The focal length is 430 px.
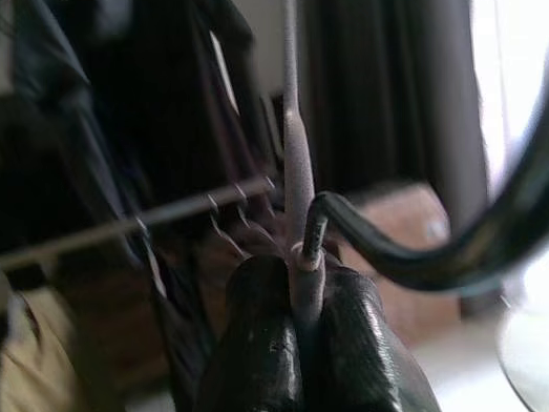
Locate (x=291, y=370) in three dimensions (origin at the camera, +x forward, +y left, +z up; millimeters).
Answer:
(63, -2, -25)

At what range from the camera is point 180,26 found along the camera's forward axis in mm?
810

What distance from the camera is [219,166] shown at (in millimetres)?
849

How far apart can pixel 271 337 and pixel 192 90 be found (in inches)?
32.21

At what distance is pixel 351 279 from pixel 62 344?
78.4 centimetres

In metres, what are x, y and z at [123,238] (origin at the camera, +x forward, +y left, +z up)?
(0.788, 0.284, -0.060)

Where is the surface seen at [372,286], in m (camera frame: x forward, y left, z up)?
(0.077, -0.017, -0.014)

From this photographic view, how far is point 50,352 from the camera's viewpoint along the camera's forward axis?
0.69 meters

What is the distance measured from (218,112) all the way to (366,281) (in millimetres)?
785

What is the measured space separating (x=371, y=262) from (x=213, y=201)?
2.476ft

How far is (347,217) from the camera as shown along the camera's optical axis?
0.07 meters

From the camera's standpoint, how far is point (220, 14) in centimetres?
84.4

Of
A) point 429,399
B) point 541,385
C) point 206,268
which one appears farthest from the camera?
point 206,268

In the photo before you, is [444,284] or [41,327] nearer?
[444,284]

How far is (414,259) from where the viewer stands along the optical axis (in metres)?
0.07

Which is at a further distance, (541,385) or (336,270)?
(541,385)

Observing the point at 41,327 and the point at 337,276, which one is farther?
the point at 41,327

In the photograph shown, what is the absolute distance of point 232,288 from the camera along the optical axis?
3.23 inches

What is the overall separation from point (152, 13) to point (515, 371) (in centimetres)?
88.5

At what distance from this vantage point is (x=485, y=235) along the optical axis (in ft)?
0.21

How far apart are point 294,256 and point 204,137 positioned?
79.8 cm

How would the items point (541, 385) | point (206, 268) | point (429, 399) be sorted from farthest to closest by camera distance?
point (206, 268) > point (541, 385) > point (429, 399)

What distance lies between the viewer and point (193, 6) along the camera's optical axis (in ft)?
2.67
